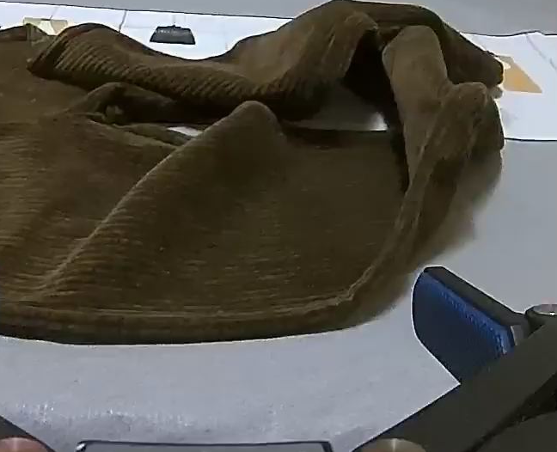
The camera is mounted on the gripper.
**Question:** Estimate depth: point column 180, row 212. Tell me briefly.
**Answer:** It's 46.4 cm away.

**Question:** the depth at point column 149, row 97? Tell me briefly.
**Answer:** Close to 57.7 cm.

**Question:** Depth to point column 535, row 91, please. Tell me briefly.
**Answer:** It's about 77.7 cm away.

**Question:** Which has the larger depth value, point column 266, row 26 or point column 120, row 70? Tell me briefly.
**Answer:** Point column 266, row 26, I'd say.

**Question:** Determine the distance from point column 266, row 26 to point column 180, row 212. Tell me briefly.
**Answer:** About 45.6 cm.

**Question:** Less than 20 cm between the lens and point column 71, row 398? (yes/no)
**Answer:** No.

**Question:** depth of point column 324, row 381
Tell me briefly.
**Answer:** 38.2 cm or so.

